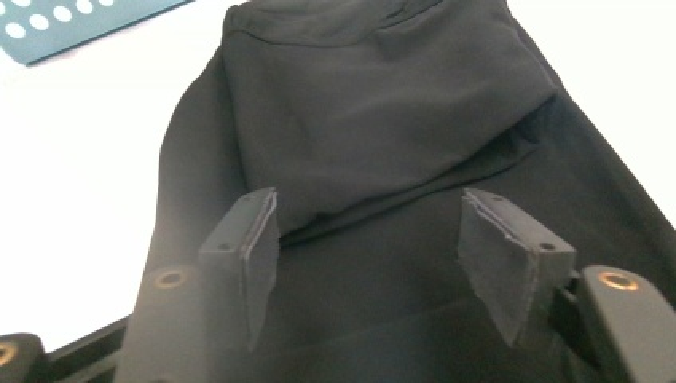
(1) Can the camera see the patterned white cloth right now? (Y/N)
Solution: N
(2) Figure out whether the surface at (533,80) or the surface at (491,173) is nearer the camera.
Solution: The surface at (491,173)
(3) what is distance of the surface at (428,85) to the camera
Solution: 19.9 centimetres
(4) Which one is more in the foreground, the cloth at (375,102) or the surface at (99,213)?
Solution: The surface at (99,213)
